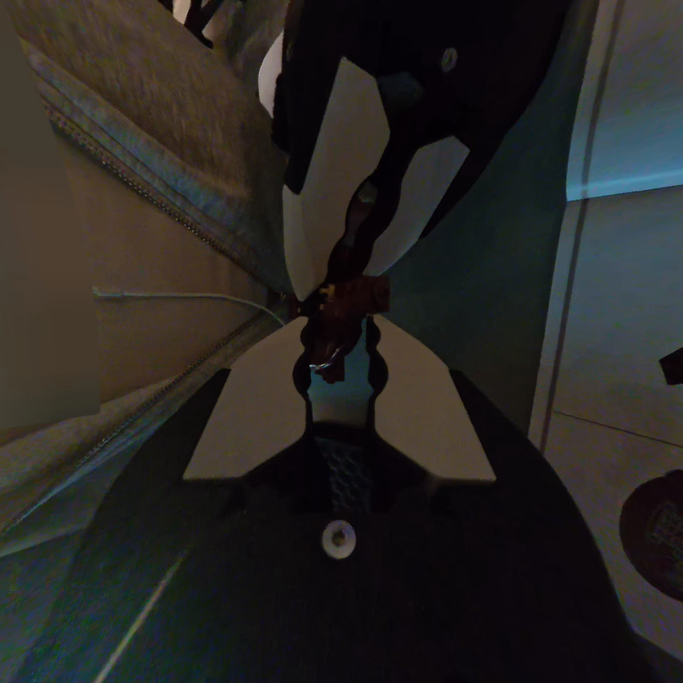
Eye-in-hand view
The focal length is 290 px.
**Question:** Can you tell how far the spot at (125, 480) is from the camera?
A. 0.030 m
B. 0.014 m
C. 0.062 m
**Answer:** C

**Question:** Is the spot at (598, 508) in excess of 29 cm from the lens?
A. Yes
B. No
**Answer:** B

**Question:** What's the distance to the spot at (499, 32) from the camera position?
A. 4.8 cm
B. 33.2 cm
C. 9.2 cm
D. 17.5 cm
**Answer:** C

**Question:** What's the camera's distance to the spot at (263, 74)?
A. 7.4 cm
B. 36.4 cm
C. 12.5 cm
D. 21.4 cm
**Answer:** B

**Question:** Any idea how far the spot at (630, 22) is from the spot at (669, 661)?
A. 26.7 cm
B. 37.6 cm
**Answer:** A

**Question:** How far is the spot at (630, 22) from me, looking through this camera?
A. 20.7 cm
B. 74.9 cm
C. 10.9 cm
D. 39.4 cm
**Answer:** C

